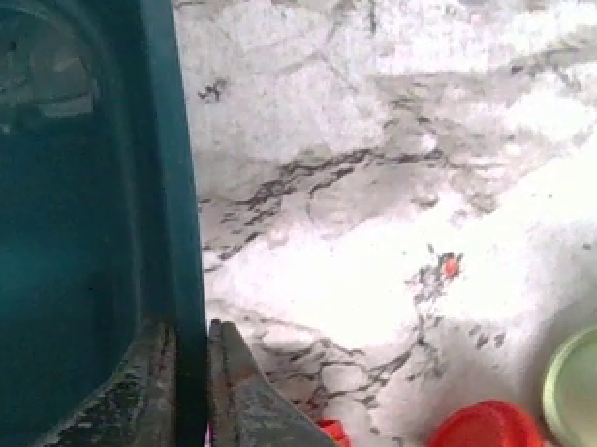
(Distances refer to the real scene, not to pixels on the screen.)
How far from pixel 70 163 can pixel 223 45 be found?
2.02 inches

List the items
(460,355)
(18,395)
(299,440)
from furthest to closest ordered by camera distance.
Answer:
(460,355) → (18,395) → (299,440)

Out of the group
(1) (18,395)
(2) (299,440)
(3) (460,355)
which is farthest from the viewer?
(3) (460,355)

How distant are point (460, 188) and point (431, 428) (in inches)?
2.56

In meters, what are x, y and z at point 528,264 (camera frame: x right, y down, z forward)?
(0.061, 0.011, 0.211)

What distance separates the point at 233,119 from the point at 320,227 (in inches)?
1.46

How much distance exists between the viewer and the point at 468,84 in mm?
209

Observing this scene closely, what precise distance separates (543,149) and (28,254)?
0.140m

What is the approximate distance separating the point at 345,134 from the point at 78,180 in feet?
0.237

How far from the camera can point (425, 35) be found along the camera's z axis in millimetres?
208

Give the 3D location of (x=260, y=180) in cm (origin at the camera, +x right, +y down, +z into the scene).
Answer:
(-1.0, -1.1, 20.4)

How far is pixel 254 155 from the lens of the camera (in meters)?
0.203

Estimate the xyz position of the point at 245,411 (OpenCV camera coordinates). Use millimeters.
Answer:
(-7, 24, 97)

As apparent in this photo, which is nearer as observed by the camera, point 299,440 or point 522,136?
point 299,440

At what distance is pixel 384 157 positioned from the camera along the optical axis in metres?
0.207

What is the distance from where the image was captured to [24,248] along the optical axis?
193 mm

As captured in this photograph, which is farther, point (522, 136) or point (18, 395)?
point (522, 136)

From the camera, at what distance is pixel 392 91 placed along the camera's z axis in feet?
0.679

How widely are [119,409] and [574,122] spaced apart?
6.28 inches

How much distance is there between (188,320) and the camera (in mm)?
139

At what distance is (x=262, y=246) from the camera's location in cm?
20.4

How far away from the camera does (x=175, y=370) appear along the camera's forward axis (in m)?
0.124
